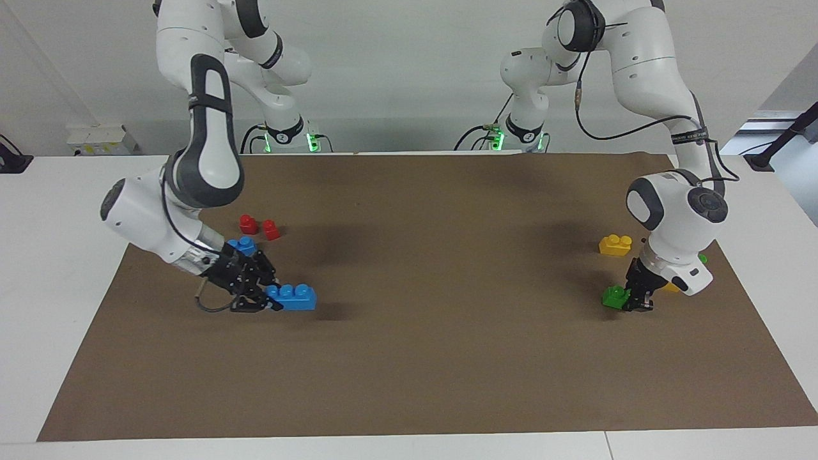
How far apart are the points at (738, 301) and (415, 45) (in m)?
1.384
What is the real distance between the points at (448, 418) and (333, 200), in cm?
64.8
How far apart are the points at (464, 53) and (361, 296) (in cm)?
119.8
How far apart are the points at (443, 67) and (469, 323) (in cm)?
120.6
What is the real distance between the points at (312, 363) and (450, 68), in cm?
135.9
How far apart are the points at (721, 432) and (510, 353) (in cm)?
43.9
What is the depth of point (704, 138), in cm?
76.6
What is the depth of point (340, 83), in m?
1.743
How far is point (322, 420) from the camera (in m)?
0.798
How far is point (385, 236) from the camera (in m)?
1.062
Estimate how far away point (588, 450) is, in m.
0.770
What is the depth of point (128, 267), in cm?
98.8
